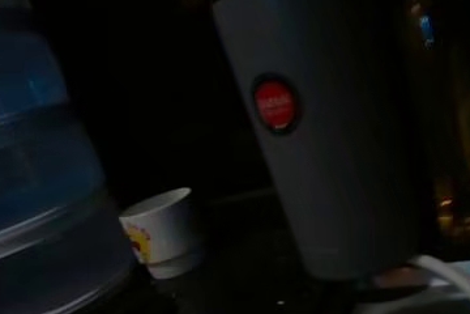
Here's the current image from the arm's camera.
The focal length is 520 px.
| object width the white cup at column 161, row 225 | 7.6 centimeters |
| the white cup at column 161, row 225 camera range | 57.3 centimeters |
